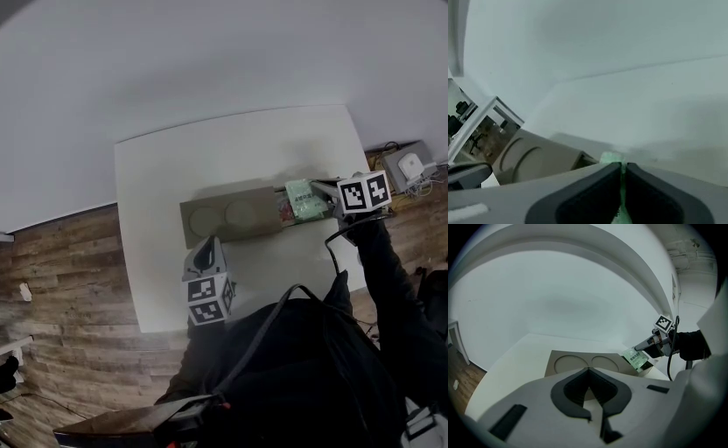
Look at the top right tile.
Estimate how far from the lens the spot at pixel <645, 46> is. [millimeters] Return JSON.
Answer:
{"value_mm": 305}
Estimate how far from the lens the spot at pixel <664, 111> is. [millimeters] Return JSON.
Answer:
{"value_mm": 234}
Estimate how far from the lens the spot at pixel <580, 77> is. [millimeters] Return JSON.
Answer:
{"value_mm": 541}
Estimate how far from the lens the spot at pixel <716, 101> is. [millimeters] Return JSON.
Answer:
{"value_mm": 176}
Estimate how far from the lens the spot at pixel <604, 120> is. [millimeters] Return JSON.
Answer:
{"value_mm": 314}
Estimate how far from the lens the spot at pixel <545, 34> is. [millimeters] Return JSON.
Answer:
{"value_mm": 465}
